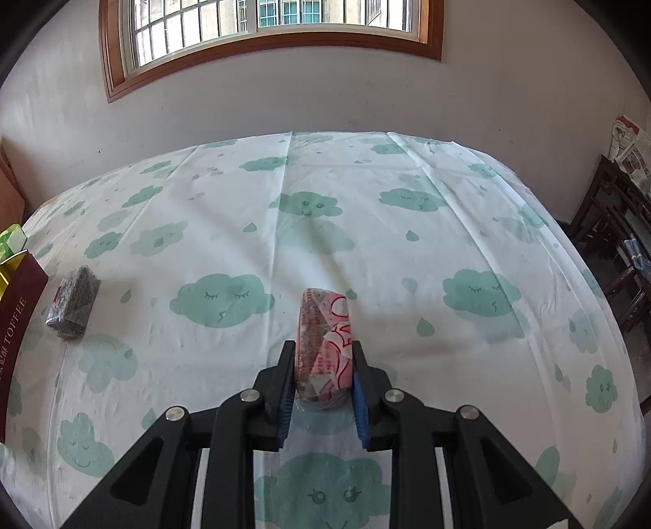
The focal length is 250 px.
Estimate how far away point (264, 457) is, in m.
0.094
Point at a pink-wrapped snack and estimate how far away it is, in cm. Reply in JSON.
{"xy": [324, 348], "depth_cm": 9.9}
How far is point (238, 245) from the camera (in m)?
0.188
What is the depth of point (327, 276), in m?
0.165
